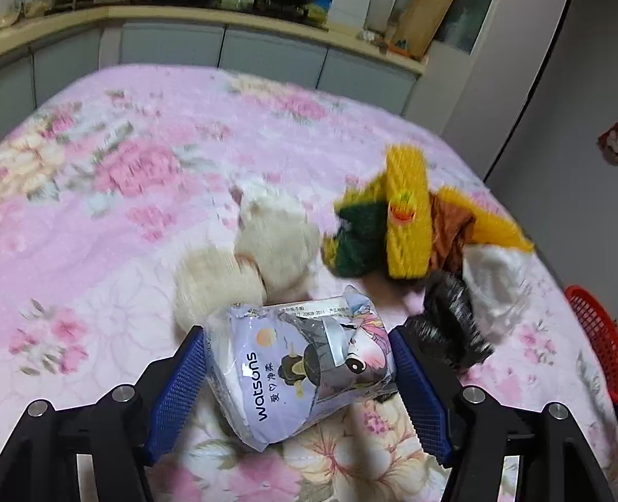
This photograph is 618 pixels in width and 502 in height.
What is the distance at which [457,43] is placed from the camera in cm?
84.8

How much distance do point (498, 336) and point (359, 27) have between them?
167.3 cm

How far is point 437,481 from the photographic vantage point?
0.120 m

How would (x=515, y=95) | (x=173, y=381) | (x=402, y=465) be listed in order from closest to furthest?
(x=173, y=381) < (x=402, y=465) < (x=515, y=95)

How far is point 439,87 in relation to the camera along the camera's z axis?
96.0 cm

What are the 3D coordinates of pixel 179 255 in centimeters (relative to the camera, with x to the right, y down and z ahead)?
(-7.9, 0.2, 18.3)

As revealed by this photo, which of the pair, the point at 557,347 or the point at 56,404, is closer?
the point at 56,404

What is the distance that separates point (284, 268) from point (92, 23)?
3.534ft

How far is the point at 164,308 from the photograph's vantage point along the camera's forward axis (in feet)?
0.504

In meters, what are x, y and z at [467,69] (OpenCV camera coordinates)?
(0.528, -0.596, 0.822)

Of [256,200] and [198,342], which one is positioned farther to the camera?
[256,200]

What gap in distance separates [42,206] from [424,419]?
259mm

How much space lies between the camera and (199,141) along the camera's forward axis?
0.282 meters

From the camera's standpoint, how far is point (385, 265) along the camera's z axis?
23.2cm

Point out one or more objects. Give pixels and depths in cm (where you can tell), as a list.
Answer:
- yellow foam net (407, 215)
- crumpled black bag (453, 323): 15.2 cm
- white plastic bag (497, 287): 18.4 cm
- floral tablecloth (55, 230): 16.1 cm

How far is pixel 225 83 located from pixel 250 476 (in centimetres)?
47.3

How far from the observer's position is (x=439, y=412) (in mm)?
68

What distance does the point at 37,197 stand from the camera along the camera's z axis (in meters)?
0.173
